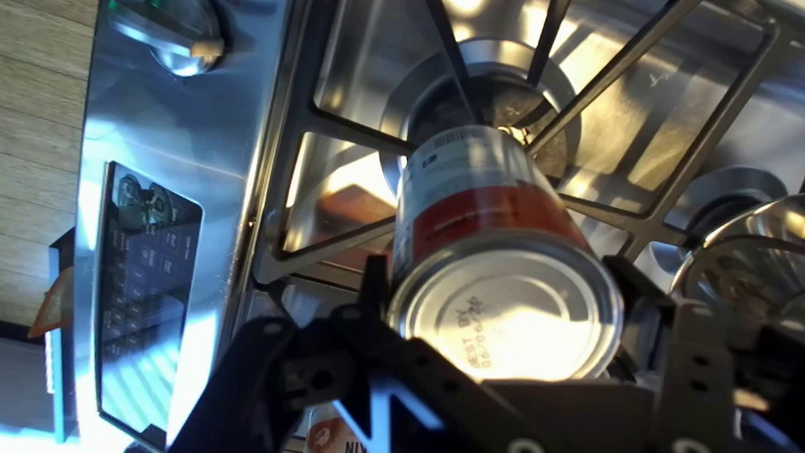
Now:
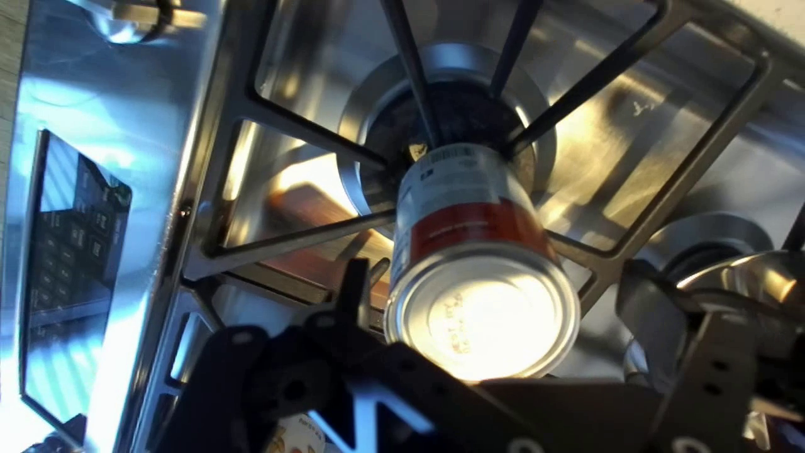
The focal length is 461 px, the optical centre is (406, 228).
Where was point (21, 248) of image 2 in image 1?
[93, 274]
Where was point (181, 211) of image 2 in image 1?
[249, 222]
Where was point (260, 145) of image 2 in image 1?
[312, 152]
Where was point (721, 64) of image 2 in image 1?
[727, 31]
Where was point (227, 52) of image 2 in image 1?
[286, 74]
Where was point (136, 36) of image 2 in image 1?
[203, 68]
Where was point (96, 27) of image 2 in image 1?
[161, 61]
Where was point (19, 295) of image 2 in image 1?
[93, 318]
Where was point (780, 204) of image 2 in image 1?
[790, 153]
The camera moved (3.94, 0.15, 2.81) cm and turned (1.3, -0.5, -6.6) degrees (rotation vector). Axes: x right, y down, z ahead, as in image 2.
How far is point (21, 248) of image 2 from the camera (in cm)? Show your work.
In image 1: (93, 274)
Lens distortion: small
With the camera's turn undone = (93, 274) rotated by (-1.3, 0.5, 6.6) degrees = (95, 248)
Disparity in x = 95 - 21 = 74 px
Pixels from centre = 95 - 406 = -311 px
Depth = (focal length × move right - pixels from centre × move ahead) / disparity = (461 × 3.94 - (-311) × 2.81) / 74 = (1816.34 - (-873.91)) / 74 = 2690.25 / 74 = 36.4 cm
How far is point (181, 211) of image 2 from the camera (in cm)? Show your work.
In image 1: (249, 222)
Lens distortion: small
With the camera's turn undone = (249, 222) rotated by (-1.3, 0.5, 6.6) degrees = (255, 215)
Disparity in x = 255 - 181 = 74 px
Pixels from centre = 255 - 406 = -151 px
Depth = (focal length × move right - pixels from centre × move ahead) / disparity = (461 × 3.94 - (-151) × 2.81) / 74 = (1816.34 - (-424.31)) / 74 = 2240.65 / 74 = 30.3 cm
